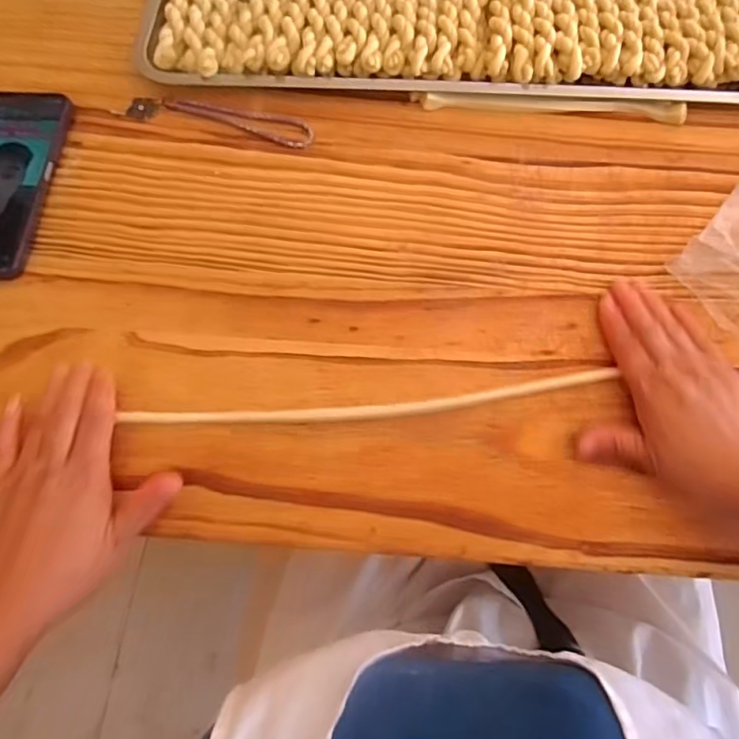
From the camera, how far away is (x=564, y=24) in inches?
16.63

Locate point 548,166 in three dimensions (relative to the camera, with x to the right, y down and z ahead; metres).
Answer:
(0.146, -0.165, 0.430)

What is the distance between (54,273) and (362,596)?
0.336 m

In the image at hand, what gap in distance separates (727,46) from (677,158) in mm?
105

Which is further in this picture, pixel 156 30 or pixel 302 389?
pixel 156 30

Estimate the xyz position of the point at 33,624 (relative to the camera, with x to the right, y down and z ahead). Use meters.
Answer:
(-0.177, 0.132, 0.363)

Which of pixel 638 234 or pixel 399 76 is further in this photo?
pixel 399 76

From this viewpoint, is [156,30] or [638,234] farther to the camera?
[156,30]

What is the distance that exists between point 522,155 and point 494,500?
0.265 m

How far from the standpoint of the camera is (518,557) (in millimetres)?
377

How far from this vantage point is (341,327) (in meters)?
0.419

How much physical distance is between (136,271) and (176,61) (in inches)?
7.15

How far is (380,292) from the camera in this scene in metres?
0.422

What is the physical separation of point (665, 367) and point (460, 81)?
0.282 m

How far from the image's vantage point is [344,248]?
432 mm

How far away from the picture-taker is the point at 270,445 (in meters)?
0.407

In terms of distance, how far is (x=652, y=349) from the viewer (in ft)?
1.218

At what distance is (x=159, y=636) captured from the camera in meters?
1.034

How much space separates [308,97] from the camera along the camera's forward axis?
1.529 ft

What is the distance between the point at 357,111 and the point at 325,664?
385 millimetres

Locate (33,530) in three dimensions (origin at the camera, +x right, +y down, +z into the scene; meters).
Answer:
(-0.188, 0.086, 0.375)
